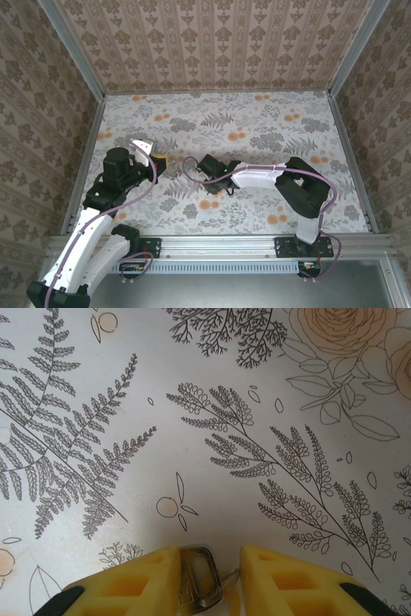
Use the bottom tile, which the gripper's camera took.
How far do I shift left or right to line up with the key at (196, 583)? Left: 6 mm.
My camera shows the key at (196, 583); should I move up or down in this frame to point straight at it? Down.
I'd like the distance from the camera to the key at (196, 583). 97 mm.
